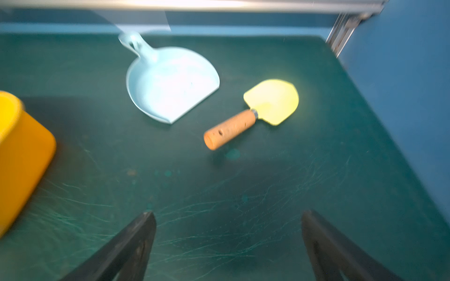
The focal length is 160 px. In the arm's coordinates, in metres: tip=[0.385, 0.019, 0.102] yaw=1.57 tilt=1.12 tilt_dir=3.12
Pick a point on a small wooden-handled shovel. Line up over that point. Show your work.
Small wooden-handled shovel: pixel (243, 116)
Going straight down, the gripper lands at: (221, 243)
Error right in the image ~ 0.030 m
Error up in the image ~ 0.146 m
Image right, in the arm's axes = (cos(yaw), sin(yaw)) = (cos(1.57), sin(1.57)) = (0.001, 1.000)
Image up, in the arm's axes = (-sin(yaw), cos(yaw)) = (-1.000, 0.001)
Move = error right * image right + error up * image up = 0.030 * (0.001, 1.000) + 0.146 * (-1.000, 0.001) = (-0.146, 0.030) m
New position = tip + move = (0.385, 0.019) + (-0.146, 0.030) = (0.239, 0.049) m
Distance to move = sqrt((-0.146)**2 + 0.030**2) = 0.149 m
Already lined up (within 0.02 m)? 0.149 >= 0.02, so no
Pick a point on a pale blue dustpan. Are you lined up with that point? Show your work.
Pale blue dustpan: pixel (168, 83)
Going straight down, the gripper lands at: (221, 243)
Error right in the image ~ -0.098 m
Error up in the image ~ 0.222 m
Image right, in the arm's axes = (cos(yaw), sin(yaw)) = (cos(1.57), sin(1.57)) = (0.001, 1.000)
Image up, in the arm's axes = (-sin(yaw), cos(yaw)) = (-1.000, 0.001)
Move = error right * image right + error up * image up = -0.098 * (0.001, 1.000) + 0.222 * (-1.000, 0.001) = (-0.222, -0.098) m
New position = tip + move = (0.385, 0.019) + (-0.222, -0.098) = (0.163, -0.079) m
Distance to move = sqrt((-0.222)**2 + (-0.098)**2) = 0.243 m
Lined up (within 0.02 m)? 0.243 >= 0.02, so no
